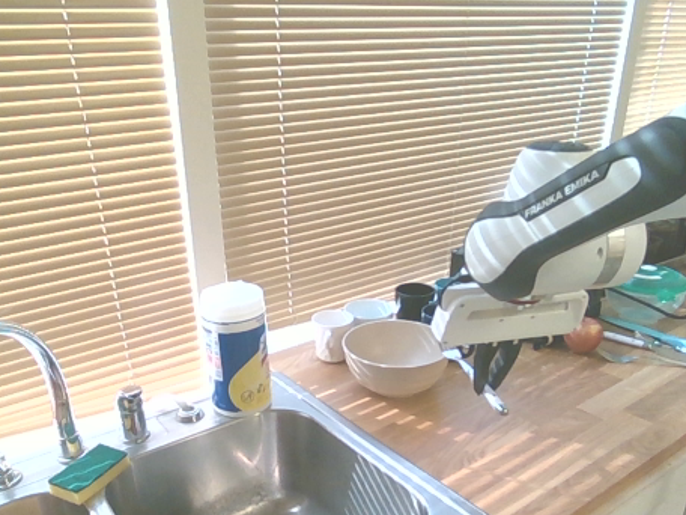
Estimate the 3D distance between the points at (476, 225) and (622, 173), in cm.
15.9
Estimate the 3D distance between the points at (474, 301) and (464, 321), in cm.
2.9
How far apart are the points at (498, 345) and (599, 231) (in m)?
0.324
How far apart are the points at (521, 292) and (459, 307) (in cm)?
15.0
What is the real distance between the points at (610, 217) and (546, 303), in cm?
30.7
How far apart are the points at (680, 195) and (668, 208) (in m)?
0.017
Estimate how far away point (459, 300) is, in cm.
72.4
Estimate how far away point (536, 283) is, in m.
0.574
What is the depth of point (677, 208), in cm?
43.7
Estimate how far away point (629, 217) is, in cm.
45.7
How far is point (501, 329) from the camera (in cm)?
76.0
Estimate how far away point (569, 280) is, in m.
0.584
